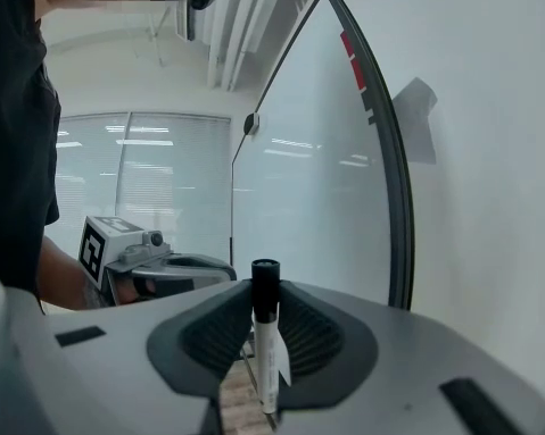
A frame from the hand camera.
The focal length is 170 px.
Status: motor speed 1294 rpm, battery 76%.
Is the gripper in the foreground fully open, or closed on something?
Closed on something

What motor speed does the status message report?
1294 rpm

Find which of the point at (147, 175) and the point at (377, 169) lies farther from the camera.
The point at (147, 175)

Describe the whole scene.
A gripper with dark, ribbed fingers holds an upright white marker with a black end in front of a large whiteboard with a dark frame. On the left, a person in dark clothing is by a handheld device bearing a black-and-white square marker pattern. Behind them are large windows with blinds, and pipes run along the ceiling.

How far is the whiteboard marker at (266, 344) from me, looking through this camera, in inches?
Roughly 4.6 inches

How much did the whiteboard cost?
The photo can't tell us that.

